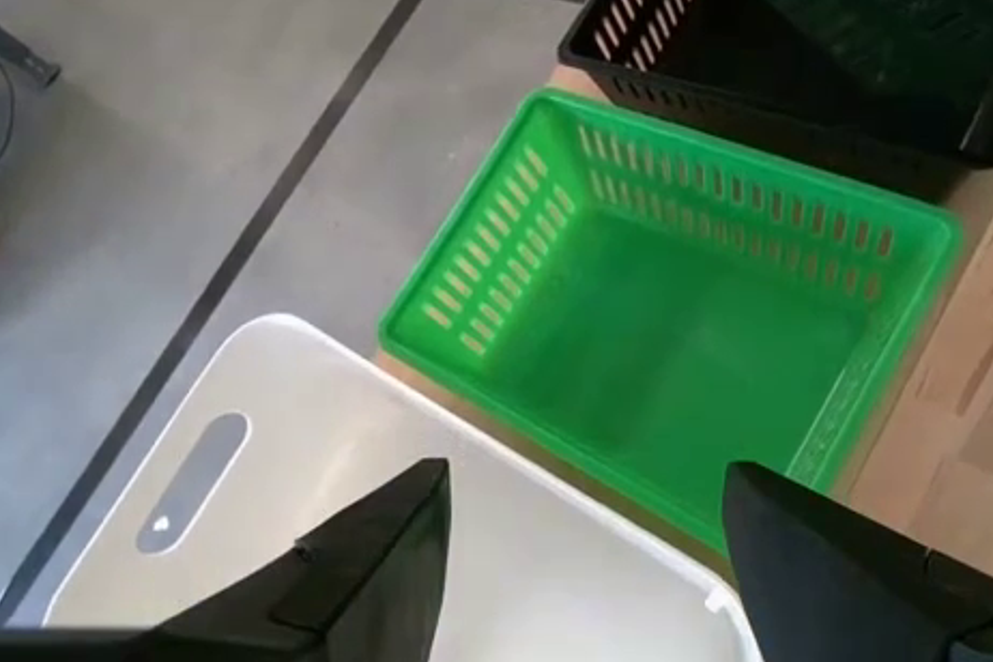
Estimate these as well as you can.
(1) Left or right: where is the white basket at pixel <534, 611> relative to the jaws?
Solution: left
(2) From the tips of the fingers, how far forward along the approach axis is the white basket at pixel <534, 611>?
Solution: about 11.2 cm
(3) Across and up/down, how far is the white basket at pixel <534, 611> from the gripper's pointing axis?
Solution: 1.2 cm left / 11.2 cm down
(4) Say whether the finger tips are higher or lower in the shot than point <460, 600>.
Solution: higher
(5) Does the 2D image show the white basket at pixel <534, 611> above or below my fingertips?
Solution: below
